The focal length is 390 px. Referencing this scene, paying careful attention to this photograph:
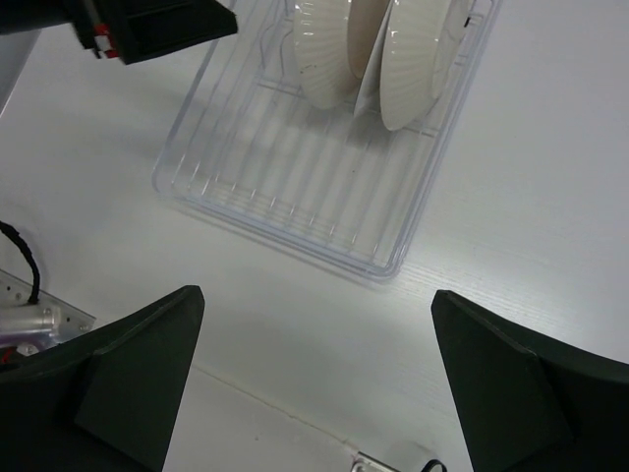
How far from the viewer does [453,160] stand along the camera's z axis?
1.649 ft

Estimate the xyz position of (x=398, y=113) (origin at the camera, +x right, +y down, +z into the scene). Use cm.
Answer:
(8.0, -13.3, 40.3)

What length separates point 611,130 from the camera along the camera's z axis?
475 millimetres

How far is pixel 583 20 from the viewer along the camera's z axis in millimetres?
502

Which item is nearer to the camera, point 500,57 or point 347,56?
point 347,56

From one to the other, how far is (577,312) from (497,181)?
182 mm

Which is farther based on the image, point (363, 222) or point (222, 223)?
point (222, 223)

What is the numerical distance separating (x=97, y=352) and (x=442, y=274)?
448 mm

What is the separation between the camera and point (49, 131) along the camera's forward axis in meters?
0.628

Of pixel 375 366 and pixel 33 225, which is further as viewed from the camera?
pixel 33 225

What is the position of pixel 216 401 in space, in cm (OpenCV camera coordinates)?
(-13.8, 21.2, 50.7)

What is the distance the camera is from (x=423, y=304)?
483 mm

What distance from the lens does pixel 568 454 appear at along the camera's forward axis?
0.227 feet

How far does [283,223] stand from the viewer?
53.1cm

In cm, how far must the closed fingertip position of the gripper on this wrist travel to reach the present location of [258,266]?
38.8

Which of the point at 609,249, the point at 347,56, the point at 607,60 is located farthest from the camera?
the point at 607,60

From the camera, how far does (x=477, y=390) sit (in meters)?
0.107

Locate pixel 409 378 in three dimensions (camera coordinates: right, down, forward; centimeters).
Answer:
(10.8, 16.9, 47.4)

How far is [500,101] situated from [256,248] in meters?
0.379

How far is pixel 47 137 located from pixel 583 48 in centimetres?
80.3

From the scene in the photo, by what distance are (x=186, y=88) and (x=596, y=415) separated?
25.11 inches

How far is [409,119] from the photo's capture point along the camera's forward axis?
429 millimetres

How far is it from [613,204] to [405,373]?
0.325 meters

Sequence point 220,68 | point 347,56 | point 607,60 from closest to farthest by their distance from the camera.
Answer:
point 347,56 < point 607,60 < point 220,68

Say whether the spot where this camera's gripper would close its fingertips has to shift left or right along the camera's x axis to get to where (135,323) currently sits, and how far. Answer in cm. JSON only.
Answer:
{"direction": "left", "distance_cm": 4.8}

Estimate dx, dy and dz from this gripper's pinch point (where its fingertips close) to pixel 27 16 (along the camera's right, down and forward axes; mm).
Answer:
(-179, -160, 87)

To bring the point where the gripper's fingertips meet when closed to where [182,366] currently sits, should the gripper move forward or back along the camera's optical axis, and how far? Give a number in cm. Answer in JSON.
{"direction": "back", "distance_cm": 2.0}
